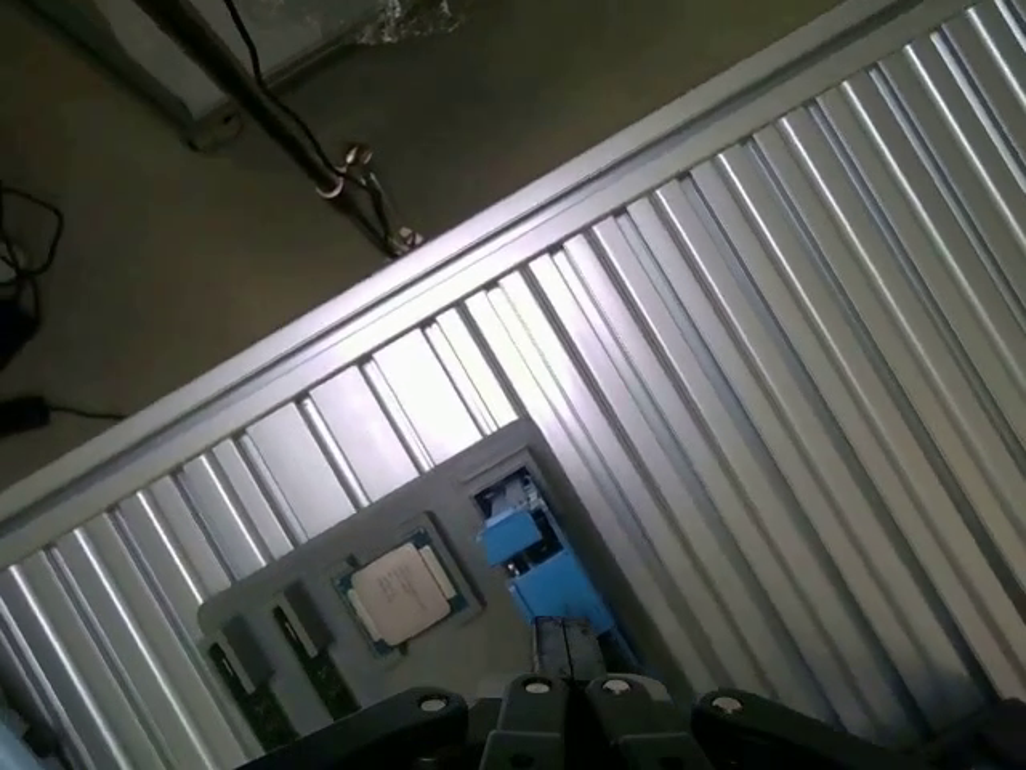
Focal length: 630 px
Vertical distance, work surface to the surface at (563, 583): 160 mm
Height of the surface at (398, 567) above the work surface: 22 mm
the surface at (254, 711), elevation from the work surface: 27 mm
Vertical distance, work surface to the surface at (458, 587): 19 mm
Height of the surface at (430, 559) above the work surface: 21 mm
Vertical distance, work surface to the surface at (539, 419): 0 mm
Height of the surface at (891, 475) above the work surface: 0 mm
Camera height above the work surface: 337 mm
